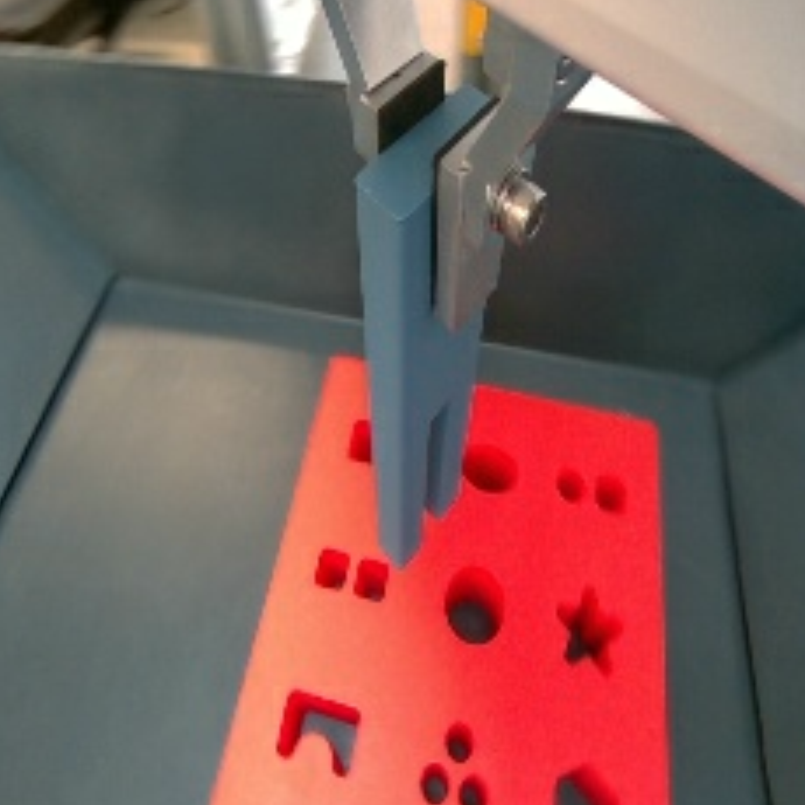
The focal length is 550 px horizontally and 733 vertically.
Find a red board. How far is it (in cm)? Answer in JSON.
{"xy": [512, 673], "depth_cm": 30.1}
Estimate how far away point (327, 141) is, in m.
0.394
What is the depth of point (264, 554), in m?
0.386
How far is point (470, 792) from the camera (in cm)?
28.9
